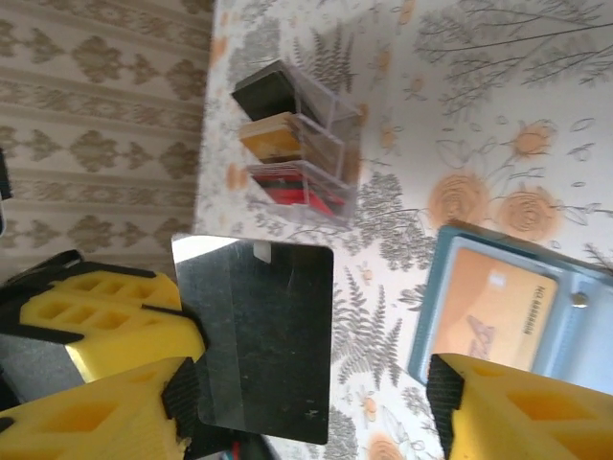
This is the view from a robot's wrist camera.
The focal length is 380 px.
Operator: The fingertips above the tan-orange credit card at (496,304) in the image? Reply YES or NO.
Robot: NO.
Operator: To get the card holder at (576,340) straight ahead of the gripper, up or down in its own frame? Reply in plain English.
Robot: To aim directly at the card holder at (576,340), the end effector must shift, in its own frame, down.
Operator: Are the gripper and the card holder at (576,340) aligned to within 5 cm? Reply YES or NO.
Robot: NO
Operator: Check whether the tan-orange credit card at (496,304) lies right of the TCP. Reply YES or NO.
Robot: YES
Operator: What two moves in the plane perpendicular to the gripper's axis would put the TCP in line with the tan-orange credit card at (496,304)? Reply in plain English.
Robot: You'd move 9.7 cm to the right and 4.5 cm down.
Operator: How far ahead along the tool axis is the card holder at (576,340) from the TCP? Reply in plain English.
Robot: About 5.8 cm.
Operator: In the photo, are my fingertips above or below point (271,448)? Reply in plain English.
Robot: In the photo, the fingertips are above point (271,448).
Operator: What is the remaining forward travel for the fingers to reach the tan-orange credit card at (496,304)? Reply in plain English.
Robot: Approximately 8.9 cm.
